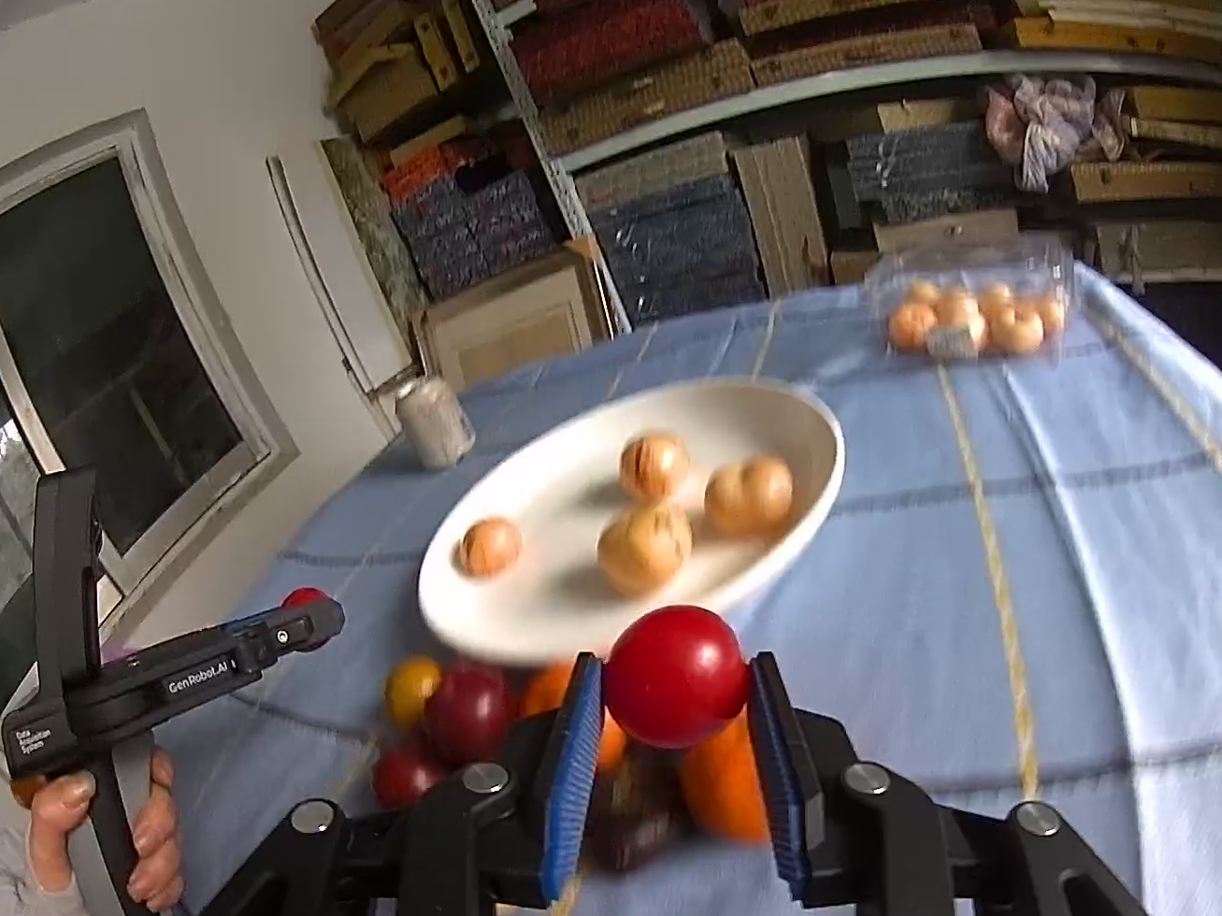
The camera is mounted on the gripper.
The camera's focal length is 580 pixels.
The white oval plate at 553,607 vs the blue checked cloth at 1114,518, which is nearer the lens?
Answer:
blue checked cloth
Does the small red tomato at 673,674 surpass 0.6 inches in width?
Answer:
yes
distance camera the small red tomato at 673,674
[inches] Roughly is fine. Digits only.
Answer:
4
